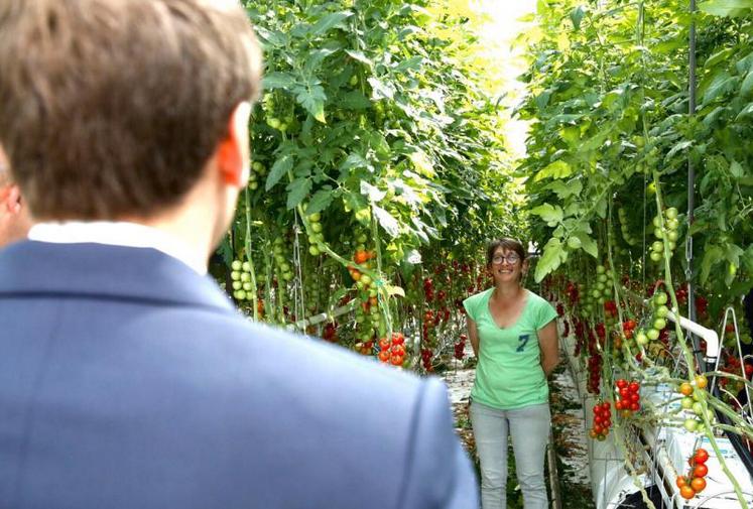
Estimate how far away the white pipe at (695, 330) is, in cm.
192.6
